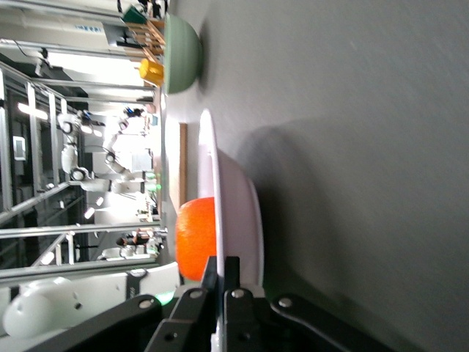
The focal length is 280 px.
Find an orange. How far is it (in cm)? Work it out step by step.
Position in the image: (196, 236)
Edge pixels: (194, 199), (197, 280)
Apparent size = √((197 − 194)² + (280 − 199)²) = 81 px
Real size ≈ 6.1 cm
Depth = focal length × real size ÷ apparent size = 280 × 6.1 ÷ 81 = 21.1 cm
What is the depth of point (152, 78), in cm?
92.6
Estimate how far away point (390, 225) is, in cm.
11.1
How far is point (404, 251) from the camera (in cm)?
10.4
